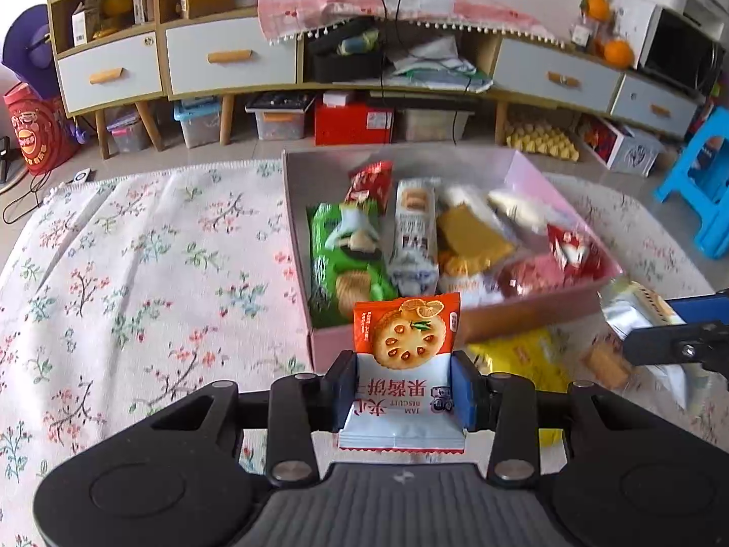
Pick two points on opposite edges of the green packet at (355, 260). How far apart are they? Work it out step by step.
Physical span ≈ 4.7 cm
Edges: (311, 267), (383, 256)
Span in pixels = sqrt((383 - 311)^2 + (267 - 256)^2) = 73 px
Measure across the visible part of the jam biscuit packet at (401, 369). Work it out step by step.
Physical span ≈ 6.0 cm
Edges: (401, 298), (401, 450)
Span in pixels = 450 - 298 = 152 px
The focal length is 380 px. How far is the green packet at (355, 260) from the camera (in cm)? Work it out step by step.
Depth = focal length * physical span / span in pixels = 380 * 4.7 / 73 = 24.5 cm
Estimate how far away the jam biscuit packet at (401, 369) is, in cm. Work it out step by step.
Depth = focal length * physical span / span in pixels = 380 * 6.0 / 152 = 15.0 cm
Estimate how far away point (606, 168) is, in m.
1.237
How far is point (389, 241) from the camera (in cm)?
29.2
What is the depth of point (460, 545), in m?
0.043
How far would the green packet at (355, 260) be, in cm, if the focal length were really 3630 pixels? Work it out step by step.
Depth = focal length * physical span / span in pixels = 3630 * 4.7 / 73 = 233.7 cm
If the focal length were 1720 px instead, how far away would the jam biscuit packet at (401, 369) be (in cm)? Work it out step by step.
Depth = focal length * physical span / span in pixels = 1720 * 6.0 / 152 = 67.9 cm
